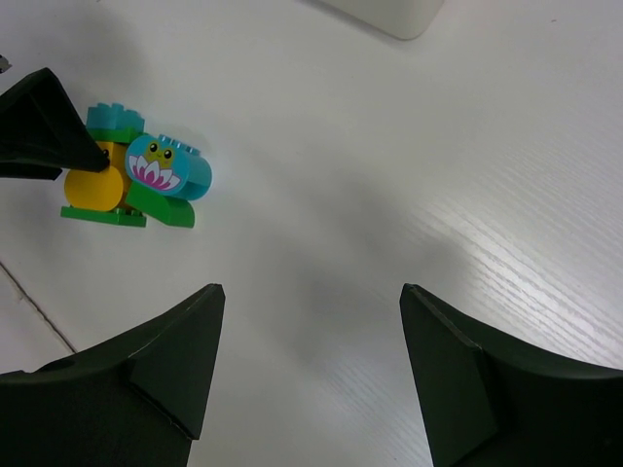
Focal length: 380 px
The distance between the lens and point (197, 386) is 0.12 metres.
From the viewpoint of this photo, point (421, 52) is 0.27 metres away.
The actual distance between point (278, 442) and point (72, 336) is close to 0.22 metres.
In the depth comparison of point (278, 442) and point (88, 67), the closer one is point (278, 442).
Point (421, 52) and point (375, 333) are 0.20 metres apart.
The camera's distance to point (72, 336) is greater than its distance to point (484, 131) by 0.10 metres.
